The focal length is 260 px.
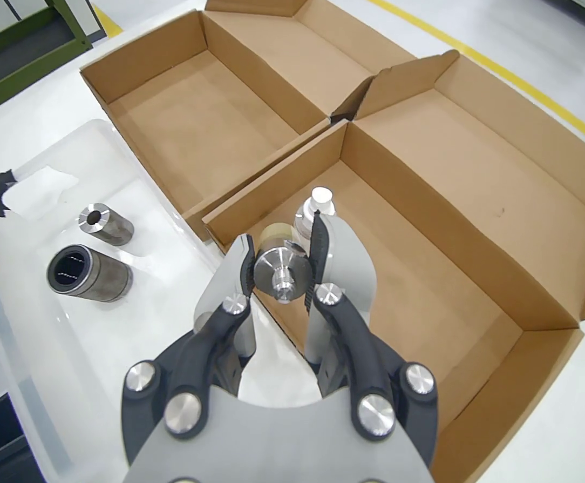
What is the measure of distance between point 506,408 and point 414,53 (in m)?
1.636

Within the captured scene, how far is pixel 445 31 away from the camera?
1362 mm

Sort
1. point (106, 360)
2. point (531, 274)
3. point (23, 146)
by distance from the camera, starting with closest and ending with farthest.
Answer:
1. point (531, 274)
2. point (106, 360)
3. point (23, 146)

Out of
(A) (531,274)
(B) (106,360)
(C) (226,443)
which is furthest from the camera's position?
(B) (106,360)

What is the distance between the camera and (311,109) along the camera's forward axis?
32.0cm

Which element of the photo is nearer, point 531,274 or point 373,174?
point 531,274

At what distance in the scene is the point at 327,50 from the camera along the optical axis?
1.432 feet

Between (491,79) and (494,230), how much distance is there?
25.7 centimetres

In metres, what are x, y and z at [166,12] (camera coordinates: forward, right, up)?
(0.488, -0.260, 0.470)

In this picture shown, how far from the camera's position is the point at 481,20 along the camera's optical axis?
1.415 meters

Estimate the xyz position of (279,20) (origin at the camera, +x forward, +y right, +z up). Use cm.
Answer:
(45.3, -2.5, 41.2)

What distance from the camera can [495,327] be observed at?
0.284 m

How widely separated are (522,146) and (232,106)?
1.425 feet

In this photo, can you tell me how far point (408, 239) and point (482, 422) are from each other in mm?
197

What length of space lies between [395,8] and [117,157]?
1.914 metres

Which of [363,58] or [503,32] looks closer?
[363,58]

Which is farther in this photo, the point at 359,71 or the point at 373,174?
the point at 359,71

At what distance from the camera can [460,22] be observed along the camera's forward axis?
1.400 m

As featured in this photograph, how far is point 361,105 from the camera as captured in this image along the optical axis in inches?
11.33

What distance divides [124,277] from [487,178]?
0.445 m

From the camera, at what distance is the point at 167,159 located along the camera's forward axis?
0.366 metres

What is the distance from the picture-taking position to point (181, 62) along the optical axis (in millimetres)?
432

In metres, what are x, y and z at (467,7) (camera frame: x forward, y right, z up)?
(1.458, 1.110, 1.483)
